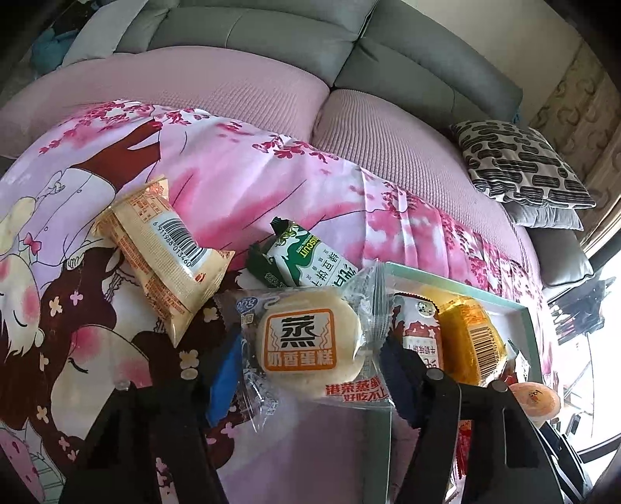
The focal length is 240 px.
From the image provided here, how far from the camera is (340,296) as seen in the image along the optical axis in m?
0.108

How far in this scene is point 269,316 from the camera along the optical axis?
0.349ft

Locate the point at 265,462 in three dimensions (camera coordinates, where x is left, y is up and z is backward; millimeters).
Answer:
(25, -111, -100)

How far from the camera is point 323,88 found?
1.917ft

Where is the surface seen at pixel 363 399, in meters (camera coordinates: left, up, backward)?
(-0.025, -0.061, -0.097)

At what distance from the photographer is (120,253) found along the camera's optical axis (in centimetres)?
12.6

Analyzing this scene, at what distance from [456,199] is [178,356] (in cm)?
45.7

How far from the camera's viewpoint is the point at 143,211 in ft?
0.355

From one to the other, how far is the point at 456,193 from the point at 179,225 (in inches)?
17.61

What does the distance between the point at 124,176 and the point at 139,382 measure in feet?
0.520

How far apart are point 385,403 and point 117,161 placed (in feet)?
0.888

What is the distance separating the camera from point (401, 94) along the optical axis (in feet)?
2.009

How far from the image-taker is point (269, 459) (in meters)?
0.102

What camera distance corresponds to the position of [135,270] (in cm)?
10.3

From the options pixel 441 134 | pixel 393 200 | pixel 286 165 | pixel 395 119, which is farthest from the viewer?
pixel 441 134

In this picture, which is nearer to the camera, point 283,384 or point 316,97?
point 283,384

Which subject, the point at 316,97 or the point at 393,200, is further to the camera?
the point at 316,97
